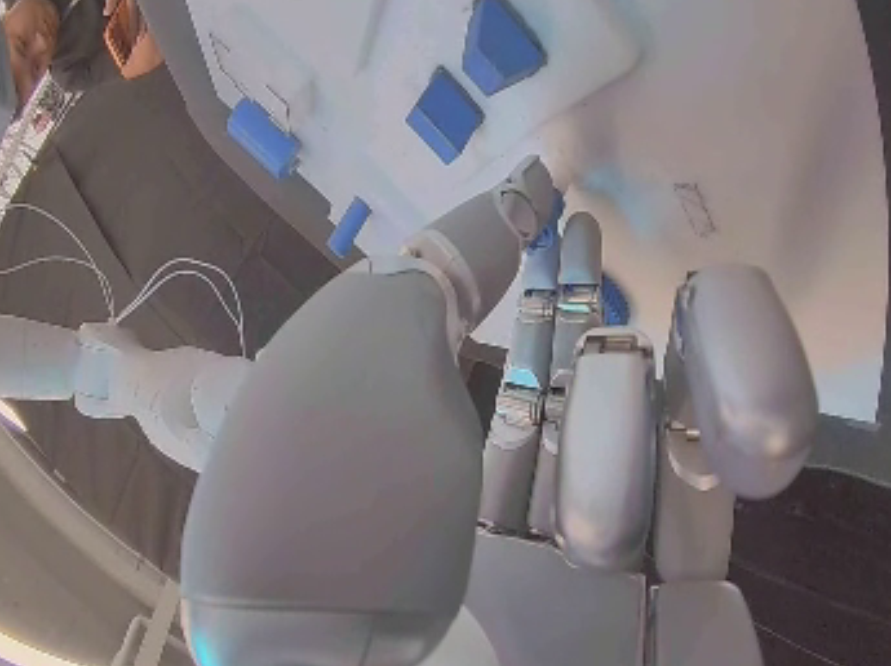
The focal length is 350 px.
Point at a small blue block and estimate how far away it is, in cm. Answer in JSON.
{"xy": [442, 114], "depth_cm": 11.4}
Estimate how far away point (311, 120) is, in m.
0.22
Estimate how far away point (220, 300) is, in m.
1.07
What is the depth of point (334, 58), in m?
0.15
